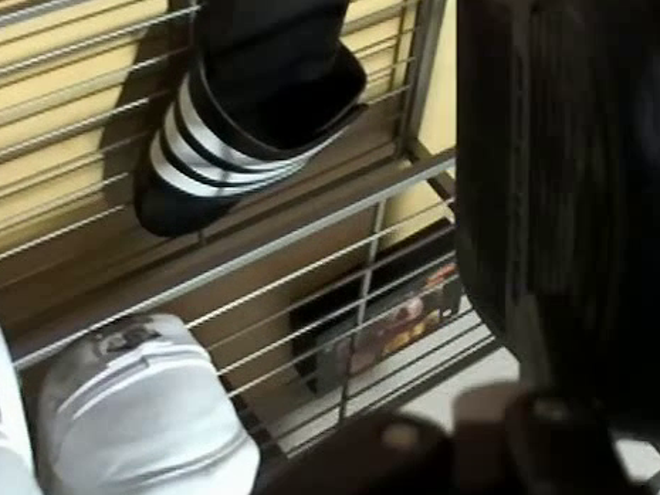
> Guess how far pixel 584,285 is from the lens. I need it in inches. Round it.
around 6 in
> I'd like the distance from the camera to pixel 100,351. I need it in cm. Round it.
around 46 cm
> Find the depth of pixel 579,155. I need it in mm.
around 140 mm
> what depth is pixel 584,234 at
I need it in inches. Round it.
around 6 in
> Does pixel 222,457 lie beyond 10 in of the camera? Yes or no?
yes
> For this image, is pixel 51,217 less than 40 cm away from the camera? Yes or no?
no
